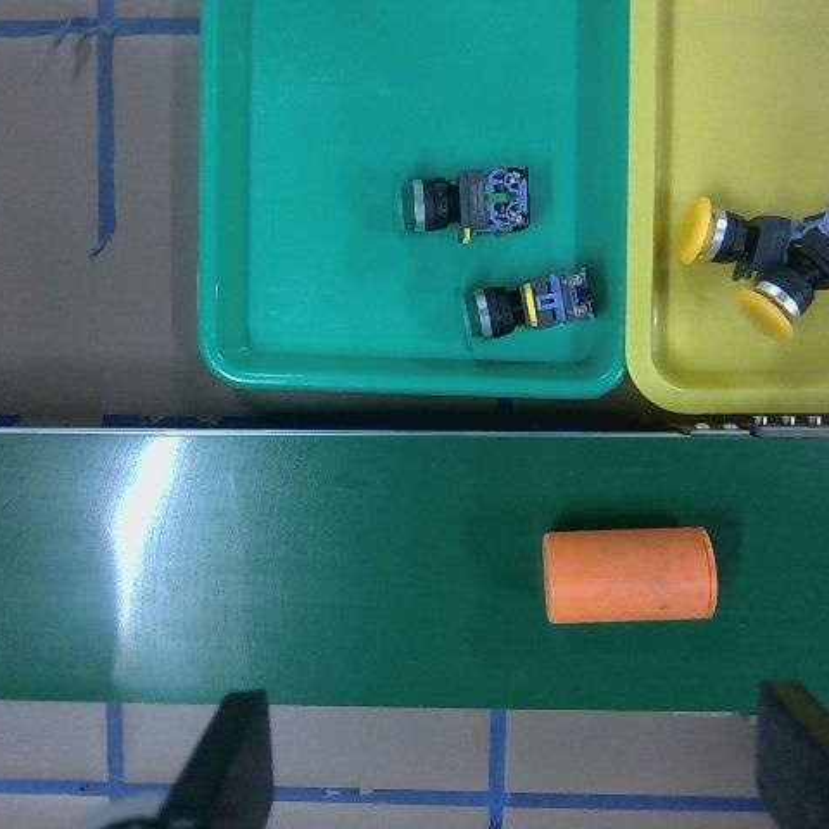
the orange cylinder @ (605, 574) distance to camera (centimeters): 40
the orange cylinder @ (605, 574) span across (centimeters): 4
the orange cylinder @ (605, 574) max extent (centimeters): 9
